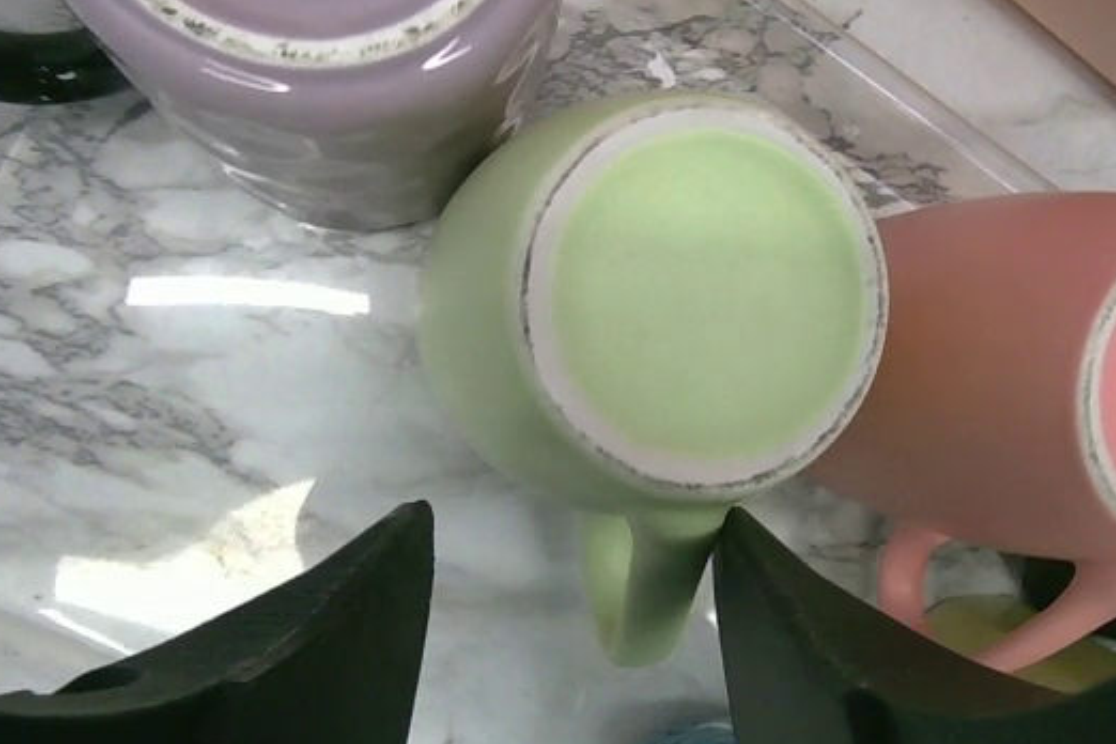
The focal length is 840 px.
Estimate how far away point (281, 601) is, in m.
0.099
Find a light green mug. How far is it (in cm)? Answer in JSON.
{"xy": [653, 323], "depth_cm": 11.2}
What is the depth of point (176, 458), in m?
0.204
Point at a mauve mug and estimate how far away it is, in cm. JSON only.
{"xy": [349, 45], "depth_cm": 12.0}
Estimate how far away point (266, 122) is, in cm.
12.4
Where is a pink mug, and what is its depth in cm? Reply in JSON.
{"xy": [1076, 403], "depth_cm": 13.4}
